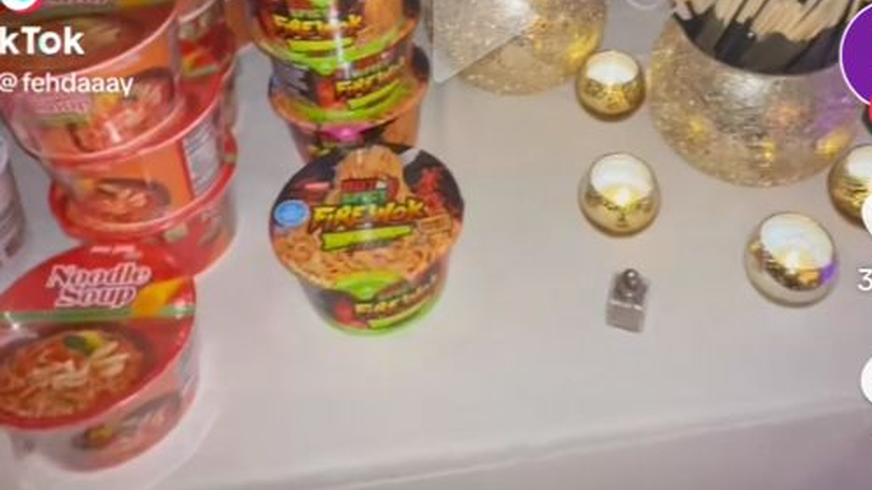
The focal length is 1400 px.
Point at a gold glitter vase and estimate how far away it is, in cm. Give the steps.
Pixel: (748, 116)
Edge pixels: (648, 86), (848, 143)
Size in pixels = sqrt((848 - 648)^2 + (143 - 86)^2) = 208 px
Real size ≈ 16.4 cm
Distance from the camera = focal length * real size / size in pixels = 1400 * 16.4 / 208 = 110.4 cm
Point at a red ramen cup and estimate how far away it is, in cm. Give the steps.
Pixel: (183, 227)
Edge pixels: (62, 223), (234, 218)
Size in pixels = sqrt((234 - 62)^2 + (223 - 218)^2) = 172 px
Real size ≈ 13.5 cm
Distance from the camera = focal length * real size / size in pixels = 1400 * 13.5 / 172 = 109.9 cm
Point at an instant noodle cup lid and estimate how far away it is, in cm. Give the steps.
Pixel: (367, 218)
Edge pixels: (271, 236), (462, 201)
Size in pixels = sqrt((462 - 271)^2 + (236 - 201)^2) = 194 px
Real size ≈ 14.7 cm
Distance from the camera = focal length * real size / size in pixels = 1400 * 14.7 / 194 = 106.1 cm
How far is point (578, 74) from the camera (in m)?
1.205
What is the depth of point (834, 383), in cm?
98.5
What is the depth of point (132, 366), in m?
0.976
